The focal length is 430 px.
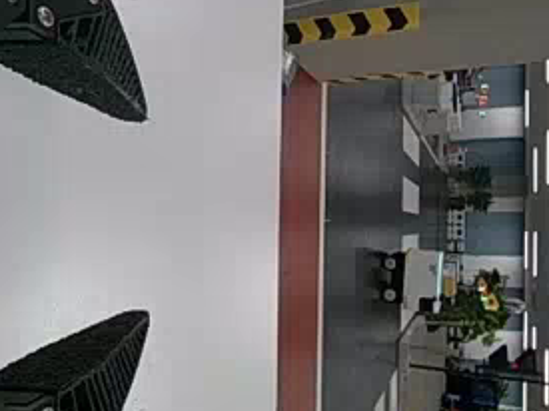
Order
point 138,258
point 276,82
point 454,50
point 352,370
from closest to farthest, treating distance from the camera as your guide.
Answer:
point 138,258 < point 276,82 < point 454,50 < point 352,370

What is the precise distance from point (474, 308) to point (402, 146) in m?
4.032

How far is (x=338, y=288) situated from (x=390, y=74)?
174.4 centimetres

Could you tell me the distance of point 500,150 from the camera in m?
11.284

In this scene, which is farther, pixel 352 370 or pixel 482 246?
pixel 482 246

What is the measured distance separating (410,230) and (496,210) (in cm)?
556.3

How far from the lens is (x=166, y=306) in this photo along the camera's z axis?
1.415ft

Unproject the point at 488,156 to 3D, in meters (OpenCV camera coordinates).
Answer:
(5.859, -1.345, 11.397)

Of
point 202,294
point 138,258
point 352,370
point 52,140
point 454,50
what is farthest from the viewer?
point 352,370

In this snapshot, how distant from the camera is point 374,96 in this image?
4843 mm

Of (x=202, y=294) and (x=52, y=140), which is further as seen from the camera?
(x=202, y=294)

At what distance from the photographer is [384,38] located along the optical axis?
7.697 feet

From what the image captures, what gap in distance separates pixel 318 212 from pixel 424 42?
1332mm

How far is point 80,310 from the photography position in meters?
0.345

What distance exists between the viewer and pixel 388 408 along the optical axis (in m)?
5.540

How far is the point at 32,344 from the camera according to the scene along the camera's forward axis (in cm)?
30.9

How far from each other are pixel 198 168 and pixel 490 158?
12.501 metres

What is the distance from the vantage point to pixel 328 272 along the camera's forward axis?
132.16 inches

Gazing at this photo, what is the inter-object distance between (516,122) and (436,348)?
6.383 meters

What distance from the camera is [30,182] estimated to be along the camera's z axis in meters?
0.313

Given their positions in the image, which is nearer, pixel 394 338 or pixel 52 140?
pixel 52 140

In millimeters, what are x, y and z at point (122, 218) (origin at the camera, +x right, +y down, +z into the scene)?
(-129, 11, 385)

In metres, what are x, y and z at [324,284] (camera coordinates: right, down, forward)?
(0.383, 0.598, 3.255)
